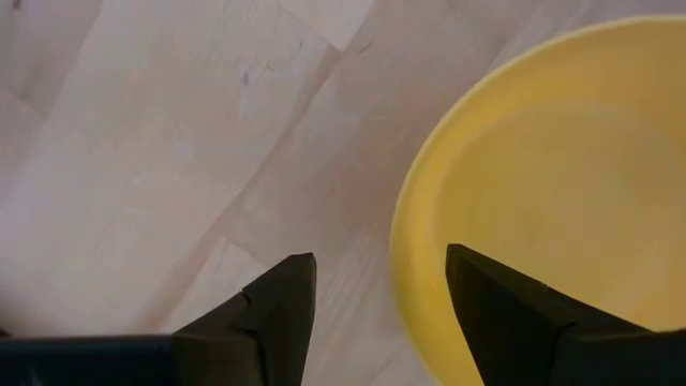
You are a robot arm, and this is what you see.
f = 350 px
Question: the depth at the point at (420, 84)? Roughly is fine. Answer in a sentence.
Answer: It's roughly 0.14 m from the lens.

Question: In this photo, does the point at (70, 278) lie less than 0.4 m from the point the shot was taken from? Reply YES or NO.
Answer: YES

Question: What's the range from the camera to the point at (347, 187)? Roughly is fine. Answer in a sentence.
Answer: That's 0.15 m.

Question: Looking at this photo, is the point at (528, 31) or the point at (458, 252) farther from where the picture was taken? Answer in a sentence.
Answer: The point at (528, 31) is more distant.

Question: The point at (403, 208) — depth? Roughly is fine. Tell me briefly.
Answer: Around 0.14 m.

Question: Looking at this photo, what's the depth of the point at (93, 18)? Roughly is fine. Tell me briefly.
Answer: About 0.15 m from the camera.

Question: What is the Euclidean distance between the point at (93, 18) and the point at (528, 31)? Roughly is fine. Tell me briefly.
Answer: Just about 0.18 m.

Question: What's the as-the-crow-flies distance from the point at (458, 252) to the point at (70, 278)? Roughly is fine. Tell me briefly.
Answer: Around 0.19 m, point to point.

